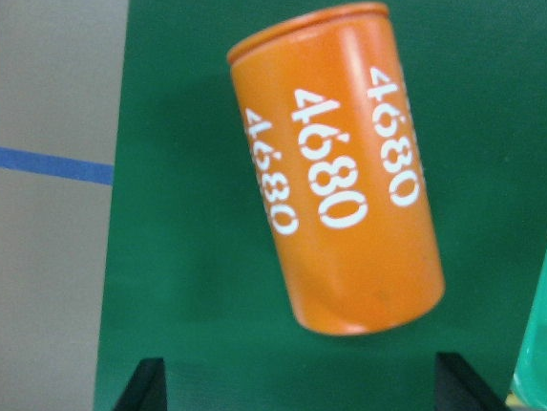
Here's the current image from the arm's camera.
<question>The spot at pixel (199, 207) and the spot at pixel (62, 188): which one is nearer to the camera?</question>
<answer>The spot at pixel (199, 207)</answer>
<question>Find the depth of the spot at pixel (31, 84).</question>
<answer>Approximately 0.211 meters</answer>
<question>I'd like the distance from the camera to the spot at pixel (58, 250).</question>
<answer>Approximately 0.225 meters</answer>
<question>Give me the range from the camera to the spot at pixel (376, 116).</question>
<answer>Approximately 0.115 meters</answer>
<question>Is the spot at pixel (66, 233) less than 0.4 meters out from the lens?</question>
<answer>Yep</answer>
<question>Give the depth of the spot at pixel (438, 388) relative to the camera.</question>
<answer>Approximately 0.143 meters</answer>
